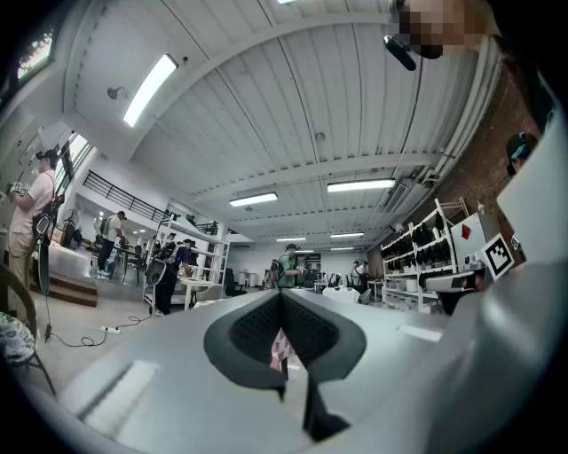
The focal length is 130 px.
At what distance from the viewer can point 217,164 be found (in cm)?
233.2

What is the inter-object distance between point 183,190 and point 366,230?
21.767 ft

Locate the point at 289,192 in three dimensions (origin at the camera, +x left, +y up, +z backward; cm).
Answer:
(-25.5, 74.0, -311.8)

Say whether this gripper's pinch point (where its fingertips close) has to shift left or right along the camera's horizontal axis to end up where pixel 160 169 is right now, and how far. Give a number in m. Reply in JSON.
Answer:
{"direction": "left", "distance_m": 2.737}

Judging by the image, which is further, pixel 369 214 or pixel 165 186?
pixel 369 214

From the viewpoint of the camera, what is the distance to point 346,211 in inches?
144.63

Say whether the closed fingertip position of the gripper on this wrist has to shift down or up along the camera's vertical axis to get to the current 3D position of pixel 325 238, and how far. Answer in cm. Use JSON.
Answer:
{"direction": "down", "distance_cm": 60.2}

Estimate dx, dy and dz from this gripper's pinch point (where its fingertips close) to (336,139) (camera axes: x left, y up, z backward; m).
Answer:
(-0.857, 1.318, -1.612)

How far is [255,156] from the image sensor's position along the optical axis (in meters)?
2.142

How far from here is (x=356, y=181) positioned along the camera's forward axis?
203.5 centimetres

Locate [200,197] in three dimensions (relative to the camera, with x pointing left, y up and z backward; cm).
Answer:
(208.5, 70.9, -322.7)

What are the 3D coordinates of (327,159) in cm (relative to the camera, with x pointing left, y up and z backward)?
(-84.0, 111.5, -209.5)

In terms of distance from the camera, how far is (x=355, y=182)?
2035mm

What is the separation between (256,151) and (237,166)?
0.544 metres

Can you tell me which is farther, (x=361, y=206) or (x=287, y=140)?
(x=361, y=206)

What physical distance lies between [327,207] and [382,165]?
6.335ft

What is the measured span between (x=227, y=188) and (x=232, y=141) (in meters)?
1.216

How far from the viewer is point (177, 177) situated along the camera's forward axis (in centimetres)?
266.7

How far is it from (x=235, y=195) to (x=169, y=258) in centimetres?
211.7

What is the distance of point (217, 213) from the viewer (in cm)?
430.8

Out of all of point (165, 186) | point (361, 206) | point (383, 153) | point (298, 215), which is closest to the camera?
point (383, 153)

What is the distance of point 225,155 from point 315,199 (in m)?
2.261

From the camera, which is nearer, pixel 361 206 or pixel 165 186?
pixel 165 186

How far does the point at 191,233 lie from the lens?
317.3cm

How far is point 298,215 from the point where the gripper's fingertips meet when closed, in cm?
409.8

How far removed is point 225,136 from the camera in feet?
5.748

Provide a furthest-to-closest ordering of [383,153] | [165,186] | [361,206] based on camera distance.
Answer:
[361,206]
[165,186]
[383,153]
